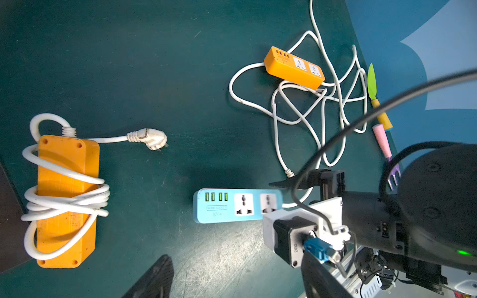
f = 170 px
Operator: dist the plug at (151,137) to the blue power strip at (221,205), in centimetres? Use a full sentence.
Robot: The distance separating the plug at (151,137) and the blue power strip at (221,205) is roughly 14.8 cm.
Operator: From end to end, how long is the blue power strip, in centimetres? Use a full sentence.
Robot: Measured along its longest side, the blue power strip is about 15.3 cm.
